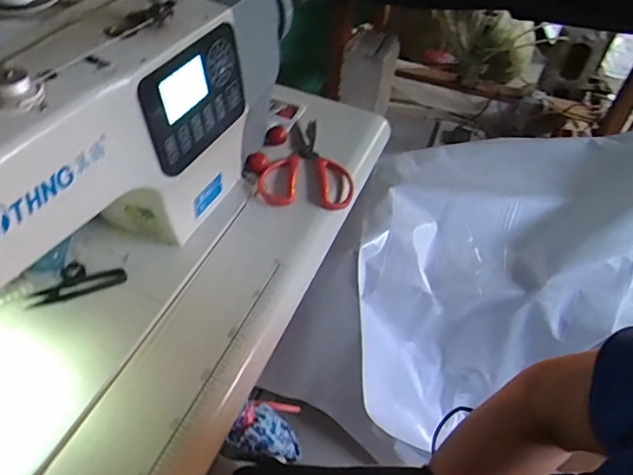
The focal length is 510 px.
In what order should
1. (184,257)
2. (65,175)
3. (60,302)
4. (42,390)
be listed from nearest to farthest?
1. (65,175)
2. (42,390)
3. (60,302)
4. (184,257)

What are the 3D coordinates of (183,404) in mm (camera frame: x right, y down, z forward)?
(-121, 151, 461)

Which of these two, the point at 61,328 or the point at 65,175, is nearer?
the point at 65,175

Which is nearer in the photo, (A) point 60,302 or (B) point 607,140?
(A) point 60,302

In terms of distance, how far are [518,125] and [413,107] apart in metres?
0.459

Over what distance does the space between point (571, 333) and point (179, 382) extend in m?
0.674

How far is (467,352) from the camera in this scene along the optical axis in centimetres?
92.1

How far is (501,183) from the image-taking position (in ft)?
3.211

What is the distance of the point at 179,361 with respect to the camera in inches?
19.06

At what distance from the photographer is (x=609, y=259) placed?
846mm

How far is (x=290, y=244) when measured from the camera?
602 mm

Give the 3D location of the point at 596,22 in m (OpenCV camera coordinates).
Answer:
(0.697, -0.537, 1.268)

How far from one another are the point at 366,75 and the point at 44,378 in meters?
1.544

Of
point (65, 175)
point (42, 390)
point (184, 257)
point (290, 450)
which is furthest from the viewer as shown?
point (290, 450)

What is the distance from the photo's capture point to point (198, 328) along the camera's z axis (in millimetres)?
509

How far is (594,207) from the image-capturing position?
930 millimetres

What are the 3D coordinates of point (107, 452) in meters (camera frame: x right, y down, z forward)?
(-0.175, 0.180, 0.424)

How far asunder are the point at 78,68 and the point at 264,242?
0.879ft

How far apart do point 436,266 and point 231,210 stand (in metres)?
0.409

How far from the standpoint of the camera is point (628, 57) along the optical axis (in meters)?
2.351

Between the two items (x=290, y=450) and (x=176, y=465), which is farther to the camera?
(x=290, y=450)

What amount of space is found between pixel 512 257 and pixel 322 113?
1.379 ft

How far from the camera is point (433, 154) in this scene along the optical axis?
3.377ft
